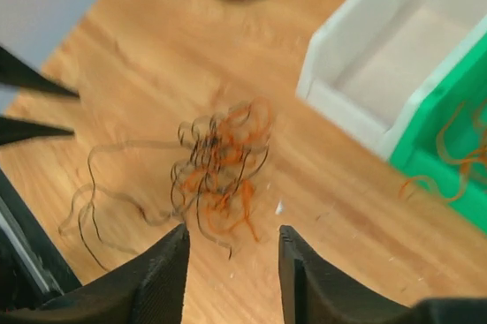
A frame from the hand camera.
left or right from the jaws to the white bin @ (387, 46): right
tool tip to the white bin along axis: 30.1 centimeters
